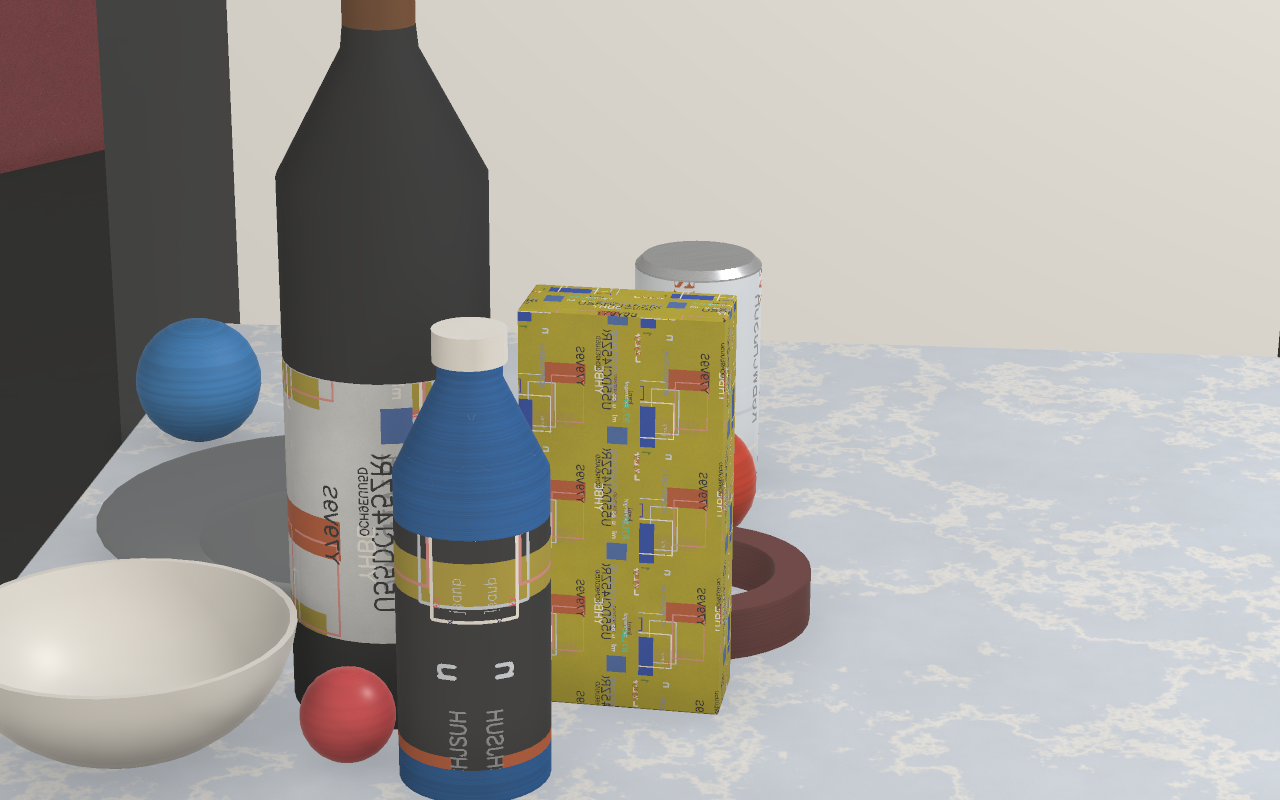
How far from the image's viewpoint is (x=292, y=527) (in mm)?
1153

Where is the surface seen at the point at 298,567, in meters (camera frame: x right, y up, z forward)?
(-0.145, -0.071, 1.153)

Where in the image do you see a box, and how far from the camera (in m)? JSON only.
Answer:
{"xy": [635, 489], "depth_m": 1.143}

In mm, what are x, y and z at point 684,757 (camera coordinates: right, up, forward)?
(19, -149, 1132)

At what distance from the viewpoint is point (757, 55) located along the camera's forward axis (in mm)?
1730

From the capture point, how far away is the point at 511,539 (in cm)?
105.9

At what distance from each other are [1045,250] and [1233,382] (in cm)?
19.5

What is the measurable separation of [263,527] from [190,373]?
0.431ft

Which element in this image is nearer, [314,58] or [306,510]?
[306,510]

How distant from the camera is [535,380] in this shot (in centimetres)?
113.4

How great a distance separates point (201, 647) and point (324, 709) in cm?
10.7

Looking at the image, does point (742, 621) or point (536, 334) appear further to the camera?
point (742, 621)

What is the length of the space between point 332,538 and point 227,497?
0.28 m

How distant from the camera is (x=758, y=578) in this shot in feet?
4.24

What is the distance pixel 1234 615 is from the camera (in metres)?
1.28

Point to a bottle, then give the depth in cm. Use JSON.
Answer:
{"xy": [366, 318], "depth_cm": 109.5}

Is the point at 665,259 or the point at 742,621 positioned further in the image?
the point at 665,259

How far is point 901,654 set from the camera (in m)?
1.23

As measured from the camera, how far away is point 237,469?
142.1cm
